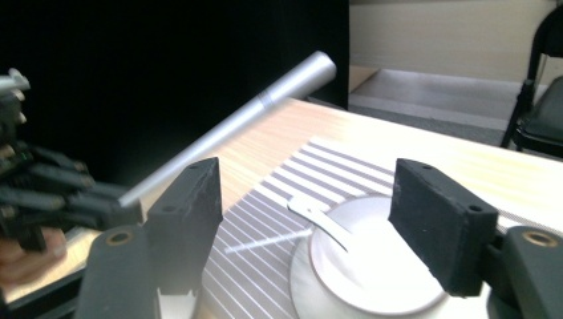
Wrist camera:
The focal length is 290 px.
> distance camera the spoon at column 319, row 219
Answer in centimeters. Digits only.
26.4
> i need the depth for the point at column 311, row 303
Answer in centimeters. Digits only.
26.5
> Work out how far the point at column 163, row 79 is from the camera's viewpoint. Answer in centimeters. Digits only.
129.1
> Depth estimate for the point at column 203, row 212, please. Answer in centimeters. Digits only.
8.3
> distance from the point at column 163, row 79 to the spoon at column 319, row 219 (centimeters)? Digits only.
124.1
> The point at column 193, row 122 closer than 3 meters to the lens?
Yes
